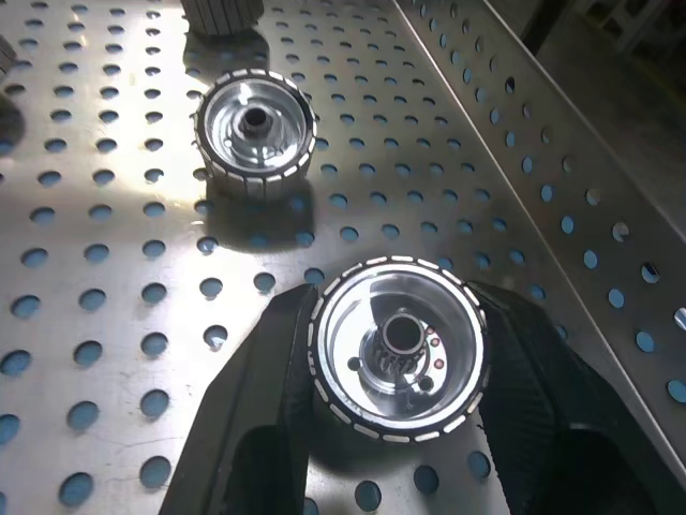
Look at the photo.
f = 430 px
Q1. What's the depth to the spot at 581,342, in cm? Leave out the unit.
A1. 13.1

Q2. What is the distance between the camera and the spot at 121,122, in cm? Leave out the unit.
A2. 14.7

Q3. Estimate the distance between the camera and the spot at 373,428. (in cm) Leave out the unit.
A3. 8.6

Q4. what is distance of the spot at 431,315 to the camera
(in cm) Leave out the unit.
A4. 9.5

Q5. distance the spot at 313,393 and the spot at 121,122
(in cm) Leave out the unit.
A5. 11.9

Q6. Depth reading at the spot at 313,393, in cm? Leave out the unit.
A6. 9.6

